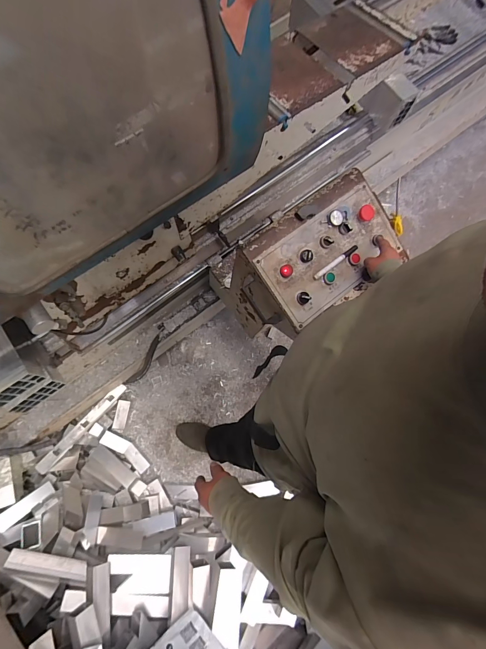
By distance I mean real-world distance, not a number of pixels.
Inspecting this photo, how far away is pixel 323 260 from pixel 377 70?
513 millimetres

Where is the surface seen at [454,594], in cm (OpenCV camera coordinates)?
(10.8, 13.8, 16.1)

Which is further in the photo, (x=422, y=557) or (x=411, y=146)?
(x=411, y=146)

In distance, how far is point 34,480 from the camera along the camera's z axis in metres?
1.204

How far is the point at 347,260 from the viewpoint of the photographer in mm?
774

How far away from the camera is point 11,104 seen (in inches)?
11.47

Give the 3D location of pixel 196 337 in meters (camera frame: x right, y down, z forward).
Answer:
(-0.218, 0.059, 1.481)

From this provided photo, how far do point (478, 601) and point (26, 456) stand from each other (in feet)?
4.520

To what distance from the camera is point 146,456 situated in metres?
1.329

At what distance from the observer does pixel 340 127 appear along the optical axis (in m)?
1.191

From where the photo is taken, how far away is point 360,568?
20.4cm

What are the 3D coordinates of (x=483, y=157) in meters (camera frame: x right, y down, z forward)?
(1.402, -0.974, 1.836)

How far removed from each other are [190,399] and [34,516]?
0.667 m

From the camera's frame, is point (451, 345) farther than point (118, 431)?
No

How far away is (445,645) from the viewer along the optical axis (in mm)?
156

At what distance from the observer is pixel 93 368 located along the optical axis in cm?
123.2

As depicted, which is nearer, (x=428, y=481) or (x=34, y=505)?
(x=428, y=481)

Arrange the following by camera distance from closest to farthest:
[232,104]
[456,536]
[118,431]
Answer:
1. [456,536]
2. [232,104]
3. [118,431]

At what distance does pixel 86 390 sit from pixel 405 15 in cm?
220.9

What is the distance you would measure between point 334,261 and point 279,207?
0.504 metres

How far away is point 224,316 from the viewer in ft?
4.979

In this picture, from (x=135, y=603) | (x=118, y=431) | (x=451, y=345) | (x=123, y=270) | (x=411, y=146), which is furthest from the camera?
(x=411, y=146)

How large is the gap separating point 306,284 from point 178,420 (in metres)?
0.928
